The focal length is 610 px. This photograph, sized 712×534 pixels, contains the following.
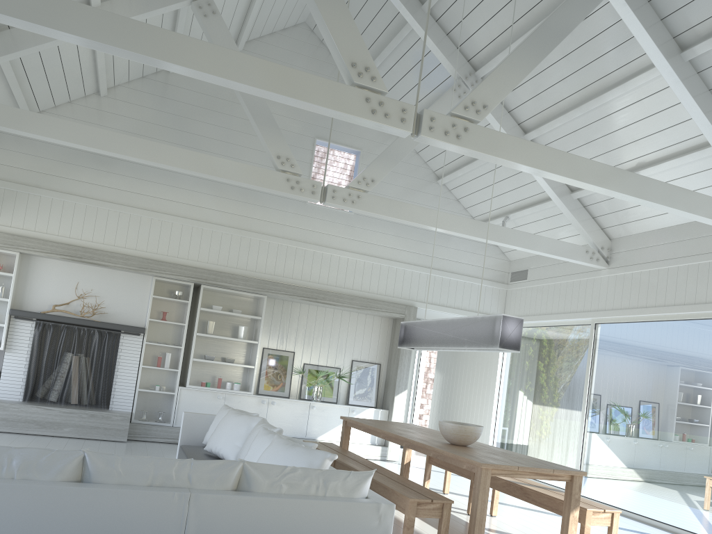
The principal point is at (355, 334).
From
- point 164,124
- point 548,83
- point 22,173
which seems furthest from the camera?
point 164,124

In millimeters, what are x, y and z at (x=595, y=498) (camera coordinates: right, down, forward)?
(3046, 2093, 7793)

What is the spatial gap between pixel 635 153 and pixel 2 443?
7666mm

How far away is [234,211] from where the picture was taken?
28.5ft

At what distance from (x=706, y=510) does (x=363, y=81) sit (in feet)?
17.9

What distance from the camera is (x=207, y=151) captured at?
28.1 feet

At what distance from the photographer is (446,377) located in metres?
11.7

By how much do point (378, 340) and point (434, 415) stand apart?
9.48 ft

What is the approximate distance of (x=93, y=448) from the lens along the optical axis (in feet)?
23.3

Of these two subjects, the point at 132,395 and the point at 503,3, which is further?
the point at 132,395

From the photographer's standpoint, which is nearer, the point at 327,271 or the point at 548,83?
the point at 548,83

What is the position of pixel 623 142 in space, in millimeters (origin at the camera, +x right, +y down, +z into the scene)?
(2965, -2130, 6797)

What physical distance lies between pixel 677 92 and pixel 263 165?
17.6 feet

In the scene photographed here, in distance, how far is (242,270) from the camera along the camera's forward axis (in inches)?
342

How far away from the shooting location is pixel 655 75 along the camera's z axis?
583 centimetres

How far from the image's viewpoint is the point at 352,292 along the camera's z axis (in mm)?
9275

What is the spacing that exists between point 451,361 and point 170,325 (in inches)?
212

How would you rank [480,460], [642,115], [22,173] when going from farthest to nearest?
[22,173], [642,115], [480,460]

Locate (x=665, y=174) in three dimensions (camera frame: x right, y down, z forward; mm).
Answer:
(3404, -1756, 6751)

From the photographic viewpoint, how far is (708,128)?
18.7 ft

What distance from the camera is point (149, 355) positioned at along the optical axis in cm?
863

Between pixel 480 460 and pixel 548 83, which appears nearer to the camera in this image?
pixel 480 460

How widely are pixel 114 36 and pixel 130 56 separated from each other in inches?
5.7
